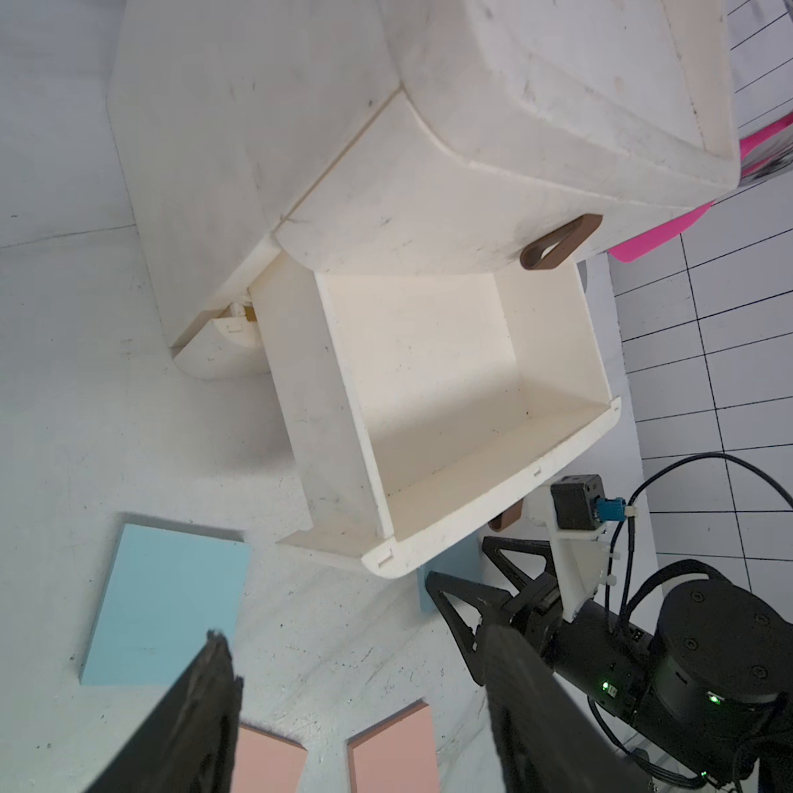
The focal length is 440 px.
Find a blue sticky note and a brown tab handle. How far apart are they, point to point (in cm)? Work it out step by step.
Blue sticky note: at (174, 587), depth ~ 26.4 cm
Brown tab handle: at (570, 235), depth ~ 21.5 cm
Gap in the image plane ~ 27.7 cm
Depth gap = 26.4 - 21.5 = 4.9 cm
Distance = sqrt(gap in the image plane**2 + depth gap**2) = sqrt(27.7**2 + 4.9**2) = 28.1 cm
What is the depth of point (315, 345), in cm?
18.7
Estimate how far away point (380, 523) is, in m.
0.181
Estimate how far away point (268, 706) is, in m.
0.290
